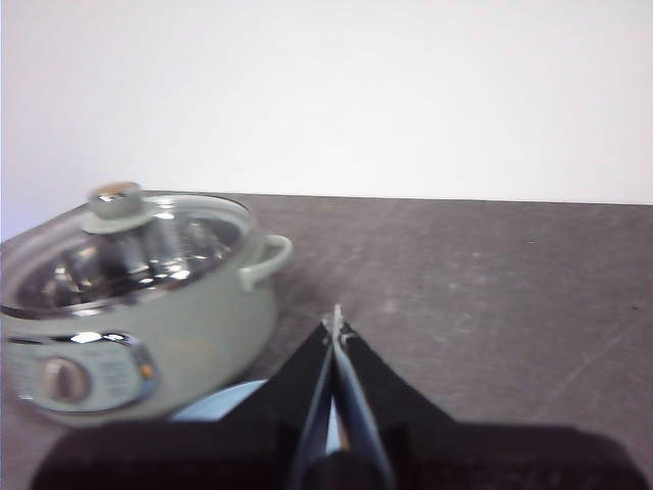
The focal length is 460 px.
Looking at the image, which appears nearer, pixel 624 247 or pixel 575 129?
pixel 624 247

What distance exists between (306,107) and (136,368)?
59.6cm

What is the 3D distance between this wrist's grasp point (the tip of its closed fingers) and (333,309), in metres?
0.417

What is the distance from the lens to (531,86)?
2.256ft

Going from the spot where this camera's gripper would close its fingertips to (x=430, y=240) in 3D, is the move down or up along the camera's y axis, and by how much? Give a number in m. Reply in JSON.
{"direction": "up", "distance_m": 0.031}

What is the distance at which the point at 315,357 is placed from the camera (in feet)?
0.339

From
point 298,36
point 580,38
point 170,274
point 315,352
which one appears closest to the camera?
point 315,352

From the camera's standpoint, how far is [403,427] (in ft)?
0.212

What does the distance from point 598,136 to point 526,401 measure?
1.550 ft

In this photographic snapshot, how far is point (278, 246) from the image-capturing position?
0.460 meters

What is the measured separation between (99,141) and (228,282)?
820 mm

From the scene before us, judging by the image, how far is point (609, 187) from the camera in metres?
0.708

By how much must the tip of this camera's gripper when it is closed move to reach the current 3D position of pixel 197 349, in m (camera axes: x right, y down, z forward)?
(-0.114, 0.063, 0.251)

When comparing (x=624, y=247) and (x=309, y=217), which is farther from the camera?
(x=309, y=217)

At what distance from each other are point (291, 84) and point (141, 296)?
578 millimetres

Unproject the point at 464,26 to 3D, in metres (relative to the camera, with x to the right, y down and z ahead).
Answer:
(0.193, -0.323, 0.685)

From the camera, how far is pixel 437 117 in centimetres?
75.9

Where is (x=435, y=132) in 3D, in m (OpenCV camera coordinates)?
(0.168, -0.186, 0.770)

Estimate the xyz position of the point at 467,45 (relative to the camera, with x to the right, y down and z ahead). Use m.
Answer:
(0.200, -0.298, 0.695)

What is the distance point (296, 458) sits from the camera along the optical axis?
0.074m

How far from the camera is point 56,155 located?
1101mm

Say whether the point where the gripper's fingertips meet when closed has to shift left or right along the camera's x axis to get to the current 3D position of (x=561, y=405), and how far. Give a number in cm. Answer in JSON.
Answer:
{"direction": "right", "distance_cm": 18.8}

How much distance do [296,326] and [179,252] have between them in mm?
159

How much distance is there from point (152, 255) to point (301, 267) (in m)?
0.206

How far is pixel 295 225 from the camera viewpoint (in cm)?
78.5

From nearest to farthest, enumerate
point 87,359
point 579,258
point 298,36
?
point 87,359 → point 579,258 → point 298,36
